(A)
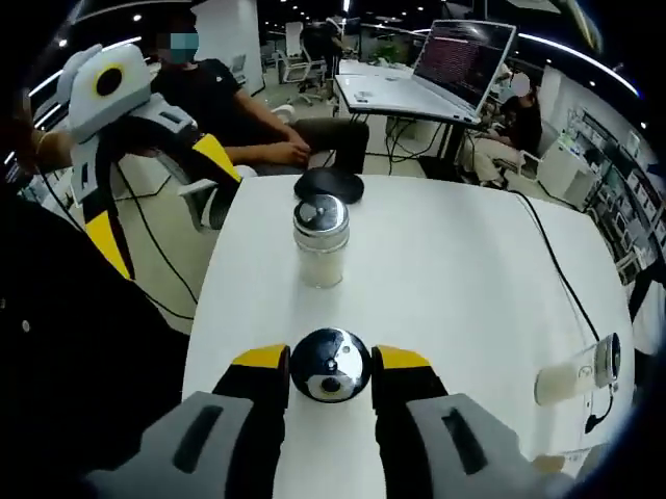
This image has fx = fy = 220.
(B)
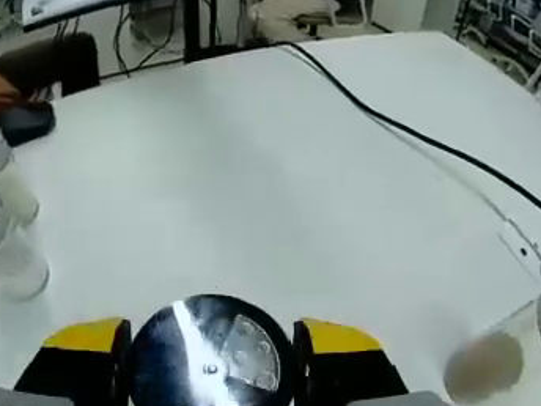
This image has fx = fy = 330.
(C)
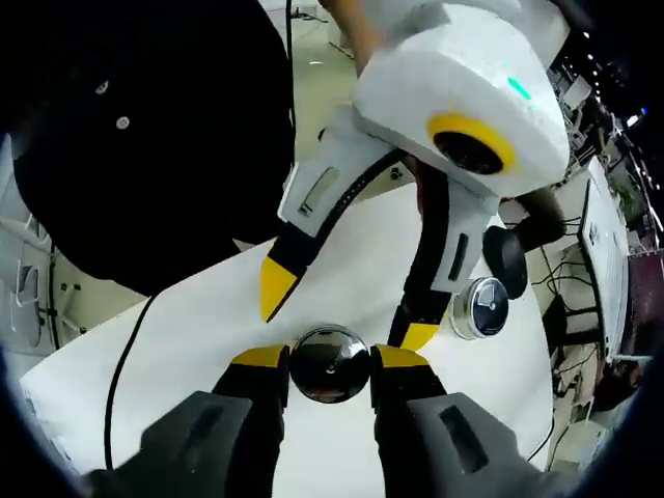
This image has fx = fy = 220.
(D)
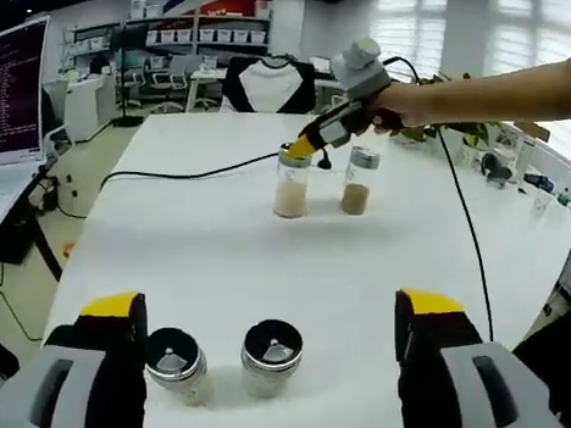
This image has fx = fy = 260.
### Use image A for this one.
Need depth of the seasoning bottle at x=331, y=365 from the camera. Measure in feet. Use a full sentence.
The range from the camera to the seasoning bottle at x=331, y=365 is 0.3 feet.

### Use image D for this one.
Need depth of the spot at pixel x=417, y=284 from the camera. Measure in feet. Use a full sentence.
By my estimate, the spot at pixel x=417, y=284 is 1.1 feet from the camera.

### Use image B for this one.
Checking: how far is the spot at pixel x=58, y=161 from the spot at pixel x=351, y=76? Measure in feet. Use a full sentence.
A straight line from the spot at pixel x=58, y=161 to the spot at pixel x=351, y=76 would be 1.4 feet long.

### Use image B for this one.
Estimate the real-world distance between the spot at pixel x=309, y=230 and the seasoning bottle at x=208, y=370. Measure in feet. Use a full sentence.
distance from the spot at pixel x=309, y=230 to the seasoning bottle at x=208, y=370 is roughly 0.7 feet

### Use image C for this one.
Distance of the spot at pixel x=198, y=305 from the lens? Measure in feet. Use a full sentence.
Relative to the camera, the spot at pixel x=198, y=305 sits at a depth of 0.6 feet.

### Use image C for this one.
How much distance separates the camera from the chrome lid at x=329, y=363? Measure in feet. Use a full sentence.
The distance from the camera to the chrome lid at x=329, y=363 comes out to 0.3 feet.

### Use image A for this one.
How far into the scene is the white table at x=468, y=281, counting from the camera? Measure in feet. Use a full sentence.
The picture puts the white table at x=468, y=281 at a depth of 0.8 feet.

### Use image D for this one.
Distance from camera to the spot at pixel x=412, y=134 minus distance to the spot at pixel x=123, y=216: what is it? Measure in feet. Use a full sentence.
The depth of the spot at pixel x=412, y=134 exceeds that of the spot at pixel x=123, y=216 by 2.1 feet.

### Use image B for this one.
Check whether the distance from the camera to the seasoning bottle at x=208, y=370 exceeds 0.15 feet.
yes

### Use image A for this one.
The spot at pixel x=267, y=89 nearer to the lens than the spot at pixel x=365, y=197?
no

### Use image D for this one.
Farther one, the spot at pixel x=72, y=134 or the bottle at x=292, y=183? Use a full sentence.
From the camera's viewpoint, the farther of the spot at pixel x=72, y=134 and the bottle at x=292, y=183 is the spot at pixel x=72, y=134.

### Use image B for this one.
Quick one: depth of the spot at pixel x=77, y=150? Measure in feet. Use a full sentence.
Along the camera's viewing axis, the spot at pixel x=77, y=150 is 1.0 feet out.

